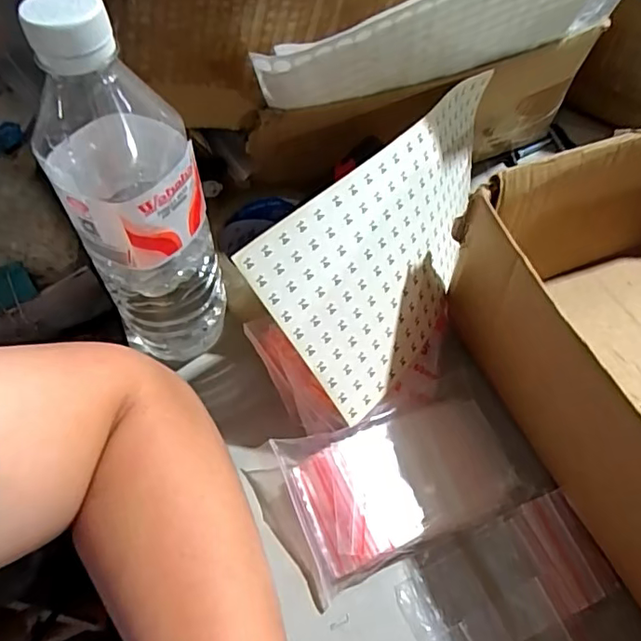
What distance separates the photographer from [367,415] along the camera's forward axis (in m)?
0.33

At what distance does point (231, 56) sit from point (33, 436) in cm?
22.1

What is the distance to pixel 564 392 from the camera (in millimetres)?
286

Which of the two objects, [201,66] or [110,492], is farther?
[201,66]

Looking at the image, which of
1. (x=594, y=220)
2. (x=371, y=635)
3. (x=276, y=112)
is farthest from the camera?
(x=594, y=220)

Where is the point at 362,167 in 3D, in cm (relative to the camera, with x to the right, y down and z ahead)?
(2.4, -8.7, 31.2)

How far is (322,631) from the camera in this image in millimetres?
290

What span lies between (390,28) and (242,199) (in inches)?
6.26

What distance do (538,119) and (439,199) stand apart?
19.0 cm

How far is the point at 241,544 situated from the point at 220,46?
0.26 metres

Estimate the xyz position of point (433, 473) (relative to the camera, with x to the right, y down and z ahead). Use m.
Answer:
(0.068, 0.092, 0.328)

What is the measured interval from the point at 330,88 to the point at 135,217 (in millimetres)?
147

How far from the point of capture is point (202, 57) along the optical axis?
0.30 meters

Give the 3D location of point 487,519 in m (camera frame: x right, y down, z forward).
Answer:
(0.098, 0.117, 0.320)

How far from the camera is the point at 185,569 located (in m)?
0.25

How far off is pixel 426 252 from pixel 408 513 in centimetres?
15.9

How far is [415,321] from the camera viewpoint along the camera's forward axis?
348 mm

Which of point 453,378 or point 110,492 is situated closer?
point 110,492

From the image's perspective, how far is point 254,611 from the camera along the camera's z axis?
0.25 meters

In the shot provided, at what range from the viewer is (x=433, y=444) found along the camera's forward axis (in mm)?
337

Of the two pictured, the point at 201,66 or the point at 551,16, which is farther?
the point at 551,16

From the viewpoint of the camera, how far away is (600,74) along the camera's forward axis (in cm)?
50.3

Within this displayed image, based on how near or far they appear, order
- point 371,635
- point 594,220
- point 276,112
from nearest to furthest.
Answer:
point 371,635 → point 276,112 → point 594,220
